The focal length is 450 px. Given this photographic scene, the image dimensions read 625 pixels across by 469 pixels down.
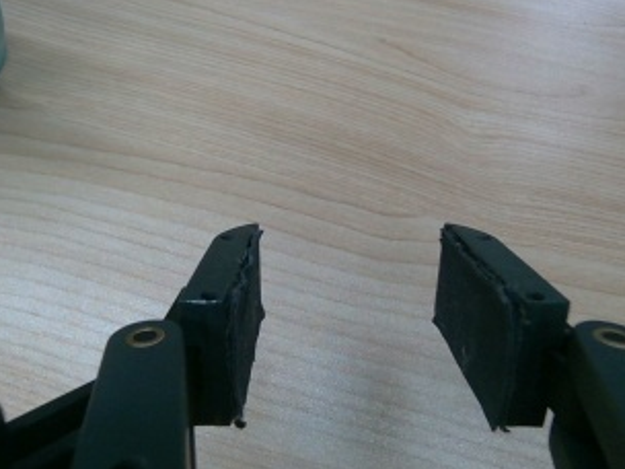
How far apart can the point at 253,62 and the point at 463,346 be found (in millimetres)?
160

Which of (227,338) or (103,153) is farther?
(103,153)

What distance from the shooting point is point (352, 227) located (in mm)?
160

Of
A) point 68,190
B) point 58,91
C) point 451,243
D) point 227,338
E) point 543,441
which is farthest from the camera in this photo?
point 58,91

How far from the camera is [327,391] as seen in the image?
131 mm

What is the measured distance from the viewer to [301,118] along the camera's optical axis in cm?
18.6

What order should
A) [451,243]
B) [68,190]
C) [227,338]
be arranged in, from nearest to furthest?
[227,338] → [451,243] → [68,190]

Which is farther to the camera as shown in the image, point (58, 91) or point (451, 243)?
point (58, 91)

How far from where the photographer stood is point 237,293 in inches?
3.05

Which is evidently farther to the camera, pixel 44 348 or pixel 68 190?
pixel 68 190

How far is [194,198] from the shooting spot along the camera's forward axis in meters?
0.163

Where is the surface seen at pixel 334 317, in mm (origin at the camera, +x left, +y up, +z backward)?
(-7, -26, -143)

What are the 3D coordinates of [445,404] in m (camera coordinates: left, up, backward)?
(-0.039, -0.050, -0.131)

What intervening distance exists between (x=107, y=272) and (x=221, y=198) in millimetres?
46

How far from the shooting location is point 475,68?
0.681 feet

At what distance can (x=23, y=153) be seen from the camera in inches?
6.65

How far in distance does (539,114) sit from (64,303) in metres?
0.200

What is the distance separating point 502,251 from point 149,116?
0.150m

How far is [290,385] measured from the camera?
0.131 m

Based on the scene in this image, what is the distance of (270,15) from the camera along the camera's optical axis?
8.65 inches

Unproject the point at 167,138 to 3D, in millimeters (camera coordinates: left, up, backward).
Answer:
(57, 38, -176)

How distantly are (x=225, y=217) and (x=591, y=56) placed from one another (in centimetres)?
19.5

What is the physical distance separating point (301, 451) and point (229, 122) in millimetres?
125
